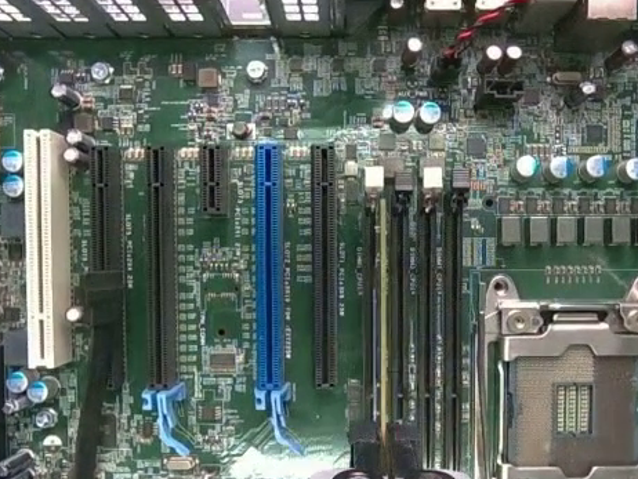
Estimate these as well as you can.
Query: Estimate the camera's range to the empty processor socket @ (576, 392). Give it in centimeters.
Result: 20.0
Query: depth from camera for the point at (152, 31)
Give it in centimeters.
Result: 21.0
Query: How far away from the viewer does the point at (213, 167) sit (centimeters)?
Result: 20.5
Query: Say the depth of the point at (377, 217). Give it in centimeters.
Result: 20.3
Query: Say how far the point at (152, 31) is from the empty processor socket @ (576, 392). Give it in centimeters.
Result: 21.1
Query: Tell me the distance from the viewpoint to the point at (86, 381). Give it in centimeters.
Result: 19.4
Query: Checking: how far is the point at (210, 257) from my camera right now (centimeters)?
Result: 21.1
